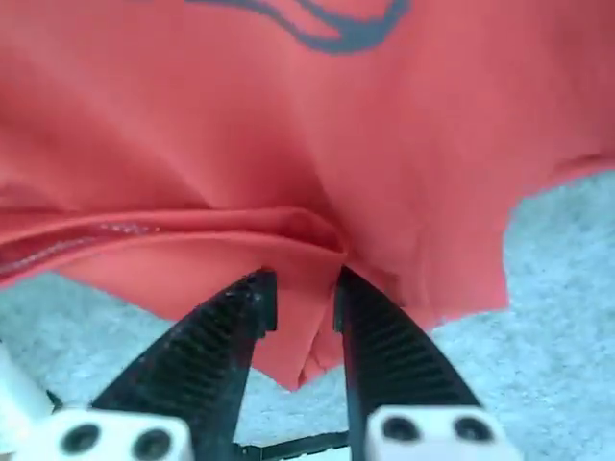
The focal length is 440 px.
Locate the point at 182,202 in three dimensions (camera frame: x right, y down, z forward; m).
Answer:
(-0.034, -0.007, 0.123)

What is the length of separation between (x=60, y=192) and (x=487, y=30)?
114 mm

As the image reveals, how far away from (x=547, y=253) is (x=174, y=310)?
123 mm

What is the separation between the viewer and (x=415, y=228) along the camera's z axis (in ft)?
0.420

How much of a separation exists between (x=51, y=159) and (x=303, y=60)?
0.070m

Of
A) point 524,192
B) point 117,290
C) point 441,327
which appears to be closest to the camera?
point 524,192

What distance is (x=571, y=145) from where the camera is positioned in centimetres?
11.4

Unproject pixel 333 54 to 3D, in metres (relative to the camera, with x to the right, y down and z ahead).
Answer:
(0.007, -0.040, 0.102)

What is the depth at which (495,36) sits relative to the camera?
97 millimetres

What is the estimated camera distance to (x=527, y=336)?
17.0 cm

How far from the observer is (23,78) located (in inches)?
4.04

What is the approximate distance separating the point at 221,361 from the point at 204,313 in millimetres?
18

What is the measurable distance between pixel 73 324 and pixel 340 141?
0.119 meters

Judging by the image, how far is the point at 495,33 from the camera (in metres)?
0.097

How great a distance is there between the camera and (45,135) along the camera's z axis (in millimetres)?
110

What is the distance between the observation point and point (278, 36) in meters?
0.100

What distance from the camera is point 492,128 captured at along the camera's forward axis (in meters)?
0.111

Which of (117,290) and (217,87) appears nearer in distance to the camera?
(217,87)

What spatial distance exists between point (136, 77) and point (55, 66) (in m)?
0.019

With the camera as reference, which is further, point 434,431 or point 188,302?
point 188,302

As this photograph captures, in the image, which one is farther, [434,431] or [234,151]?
[234,151]

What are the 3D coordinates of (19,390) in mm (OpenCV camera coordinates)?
(-110, 64, 169)

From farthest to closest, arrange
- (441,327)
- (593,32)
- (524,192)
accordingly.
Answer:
(441,327)
(524,192)
(593,32)
